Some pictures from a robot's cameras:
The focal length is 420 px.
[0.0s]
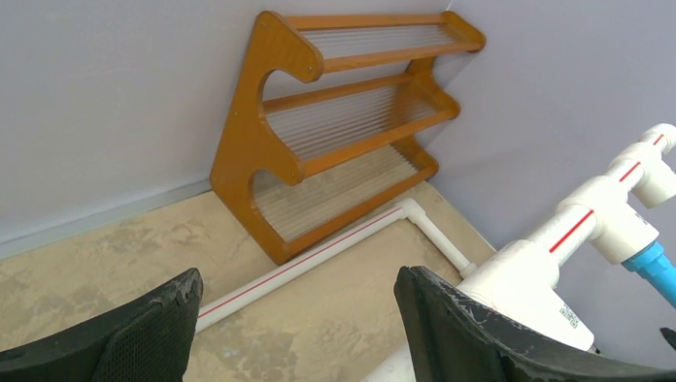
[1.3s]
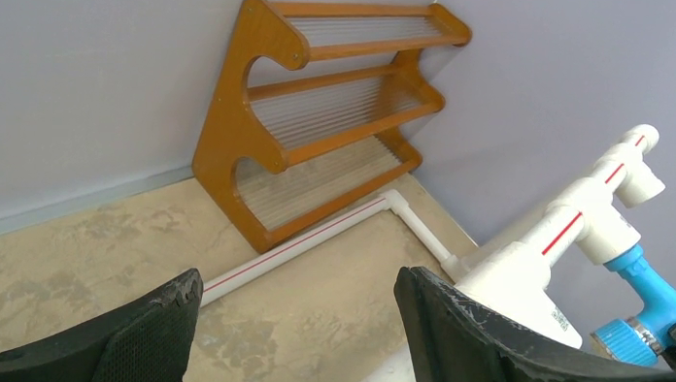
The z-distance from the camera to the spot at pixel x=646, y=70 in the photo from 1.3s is 658 millimetres.
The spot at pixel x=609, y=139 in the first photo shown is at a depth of 718 millimetres.
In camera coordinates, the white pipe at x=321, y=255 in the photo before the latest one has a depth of 641 millimetres.
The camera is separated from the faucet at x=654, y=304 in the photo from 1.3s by 292 millimetres.
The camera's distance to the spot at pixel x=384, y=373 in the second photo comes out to 150 millimetres.
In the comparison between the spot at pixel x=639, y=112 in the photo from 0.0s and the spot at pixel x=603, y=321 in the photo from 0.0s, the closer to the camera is the spot at pixel x=639, y=112 in the photo from 0.0s.
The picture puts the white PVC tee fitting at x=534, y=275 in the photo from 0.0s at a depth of 209 millimetres.
